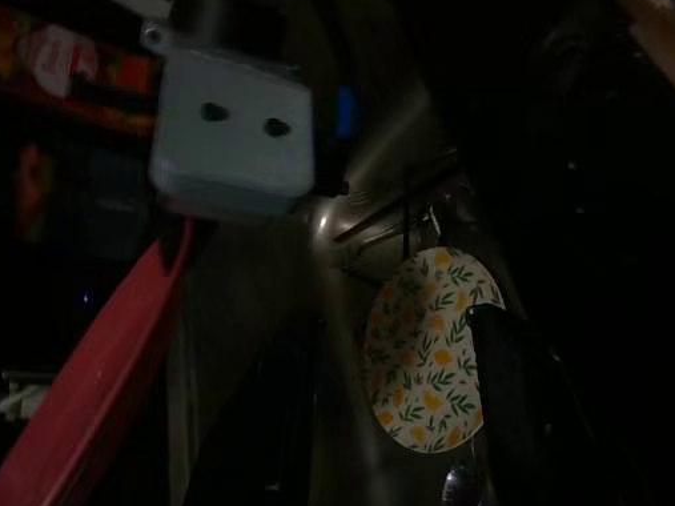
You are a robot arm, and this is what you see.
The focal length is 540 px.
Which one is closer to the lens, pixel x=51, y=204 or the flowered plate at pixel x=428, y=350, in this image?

The flowered plate at pixel x=428, y=350 is nearer.

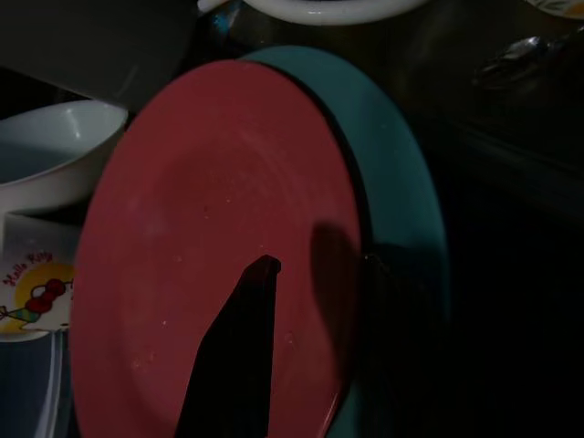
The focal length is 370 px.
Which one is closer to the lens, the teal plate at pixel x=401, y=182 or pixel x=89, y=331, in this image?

The teal plate at pixel x=401, y=182 is nearer.

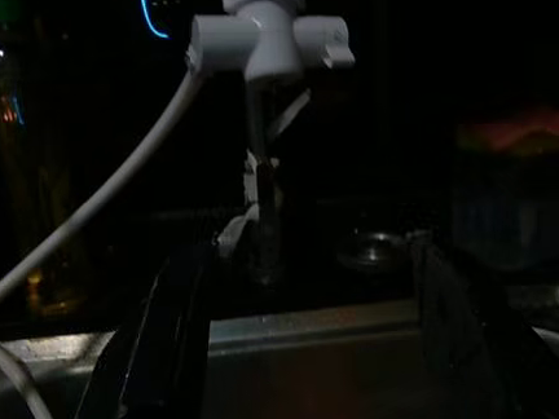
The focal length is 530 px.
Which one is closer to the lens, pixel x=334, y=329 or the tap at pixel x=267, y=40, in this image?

The tap at pixel x=267, y=40 is nearer.

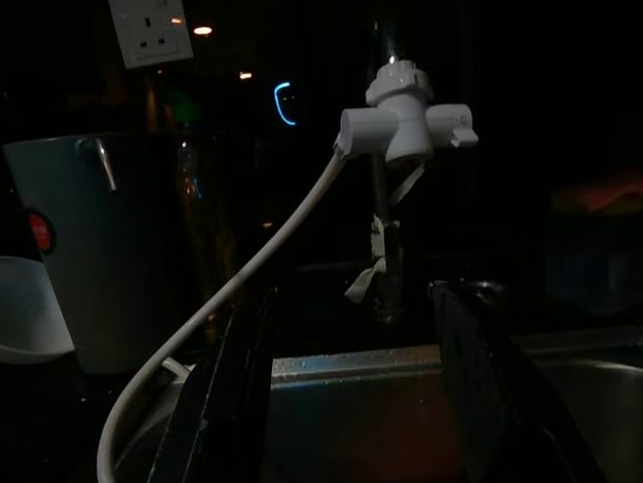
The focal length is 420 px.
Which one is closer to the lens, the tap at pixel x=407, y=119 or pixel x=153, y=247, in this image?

The tap at pixel x=407, y=119 is nearer.

